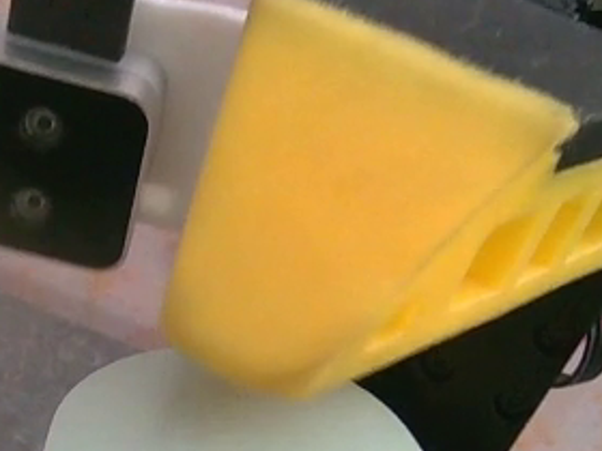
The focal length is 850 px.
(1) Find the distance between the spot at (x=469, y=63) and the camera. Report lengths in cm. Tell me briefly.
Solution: From the lens, the spot at (x=469, y=63) is about 7.8 cm away.
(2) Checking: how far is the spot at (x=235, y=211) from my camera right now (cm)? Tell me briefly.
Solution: Along the camera's viewing axis, the spot at (x=235, y=211) is 7.7 cm out.
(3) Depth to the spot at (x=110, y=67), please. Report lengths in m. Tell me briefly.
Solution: The spot at (x=110, y=67) is at a depth of 0.165 m.
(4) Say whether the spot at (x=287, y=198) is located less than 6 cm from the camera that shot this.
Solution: no
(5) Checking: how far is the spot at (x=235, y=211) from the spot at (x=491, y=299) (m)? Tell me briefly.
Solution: Measured point to point, the spot at (x=235, y=211) and the spot at (x=491, y=299) are 0.030 m apart.
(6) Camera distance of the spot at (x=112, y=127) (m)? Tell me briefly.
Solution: From the lens, the spot at (x=112, y=127) is about 0.161 m away.
